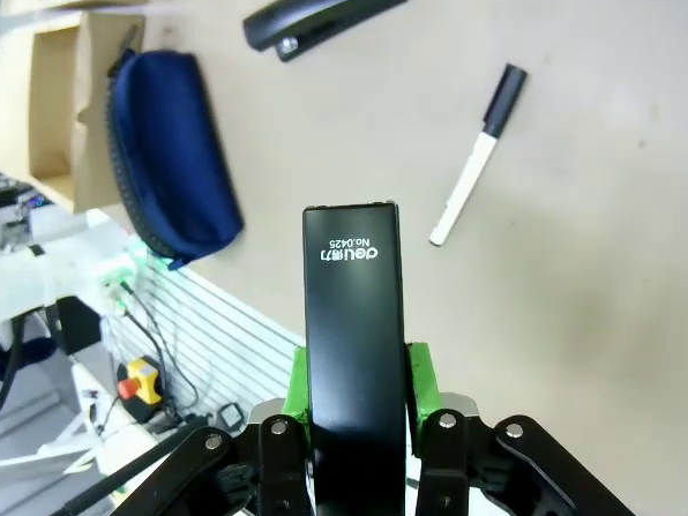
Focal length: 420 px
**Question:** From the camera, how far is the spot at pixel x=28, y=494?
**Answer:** 228.7cm.

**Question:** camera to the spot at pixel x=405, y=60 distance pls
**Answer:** 27.8cm.

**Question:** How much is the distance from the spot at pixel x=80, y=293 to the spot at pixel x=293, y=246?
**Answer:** 57.8cm.

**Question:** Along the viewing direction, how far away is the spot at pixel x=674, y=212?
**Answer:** 20.9cm.

